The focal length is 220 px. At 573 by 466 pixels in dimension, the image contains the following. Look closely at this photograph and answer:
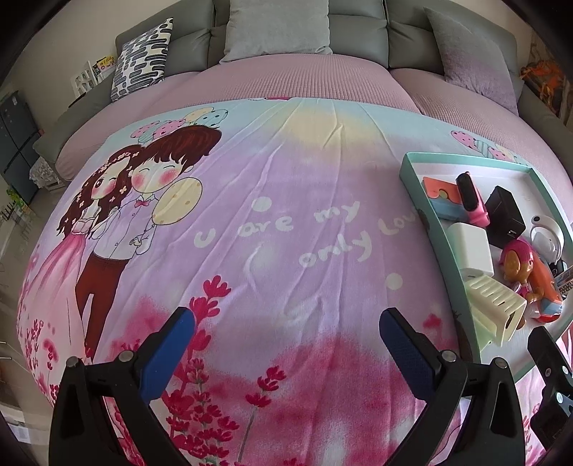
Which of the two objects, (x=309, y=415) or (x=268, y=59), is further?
(x=268, y=59)

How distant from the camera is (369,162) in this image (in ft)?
0.712

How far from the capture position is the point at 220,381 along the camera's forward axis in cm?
12.7

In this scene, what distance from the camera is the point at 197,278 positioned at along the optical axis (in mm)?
168

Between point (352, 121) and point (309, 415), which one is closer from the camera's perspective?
point (309, 415)

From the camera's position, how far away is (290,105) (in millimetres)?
298

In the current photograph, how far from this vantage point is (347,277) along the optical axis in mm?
160

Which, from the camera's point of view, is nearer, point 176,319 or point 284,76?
point 176,319

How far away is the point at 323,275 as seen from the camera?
16.3cm

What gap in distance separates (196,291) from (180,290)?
0.052ft

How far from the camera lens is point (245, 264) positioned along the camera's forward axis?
172 millimetres

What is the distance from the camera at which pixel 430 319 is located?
0.433 feet

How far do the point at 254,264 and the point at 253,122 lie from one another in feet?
0.727

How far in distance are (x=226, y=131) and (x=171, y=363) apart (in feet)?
0.956

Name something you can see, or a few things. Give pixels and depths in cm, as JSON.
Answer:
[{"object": "printed blanket", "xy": [251, 222], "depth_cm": 19.3}]

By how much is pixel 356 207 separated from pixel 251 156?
133 mm

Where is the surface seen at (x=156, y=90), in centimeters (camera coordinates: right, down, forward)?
(-50.7, -61.6, 58.8)

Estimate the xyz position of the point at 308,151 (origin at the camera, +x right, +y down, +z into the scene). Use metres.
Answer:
(0.026, -0.108, 0.232)
